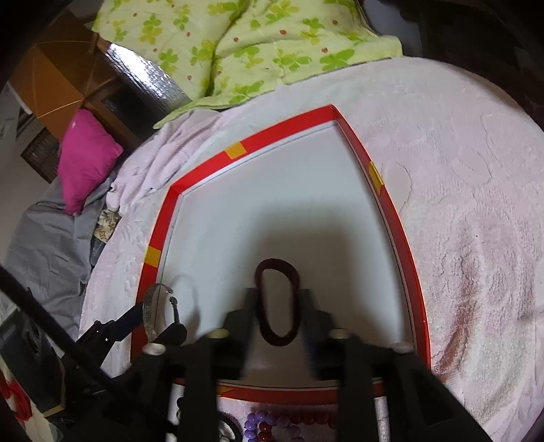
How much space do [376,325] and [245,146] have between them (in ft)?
0.79

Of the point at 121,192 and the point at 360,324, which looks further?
the point at 121,192

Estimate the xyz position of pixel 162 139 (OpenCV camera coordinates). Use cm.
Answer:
(-28.3, -24.9, 42.0)

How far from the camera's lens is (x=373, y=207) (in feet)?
0.49

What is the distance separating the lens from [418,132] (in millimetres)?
166

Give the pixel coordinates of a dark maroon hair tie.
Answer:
[269, 269]

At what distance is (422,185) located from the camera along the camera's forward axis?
14.2cm

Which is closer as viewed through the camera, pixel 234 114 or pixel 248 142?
pixel 248 142

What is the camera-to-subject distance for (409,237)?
131 mm

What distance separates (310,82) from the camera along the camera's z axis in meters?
0.35

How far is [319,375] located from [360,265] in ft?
0.29

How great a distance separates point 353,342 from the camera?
68mm

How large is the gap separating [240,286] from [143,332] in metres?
0.14

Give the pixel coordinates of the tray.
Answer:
(391,210)

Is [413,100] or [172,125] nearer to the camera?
[413,100]

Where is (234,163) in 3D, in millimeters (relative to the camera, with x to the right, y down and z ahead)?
(-55, -102, 263)

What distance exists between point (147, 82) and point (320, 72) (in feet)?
2.62

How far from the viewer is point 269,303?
0.498 feet

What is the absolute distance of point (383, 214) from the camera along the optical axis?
0.14 meters
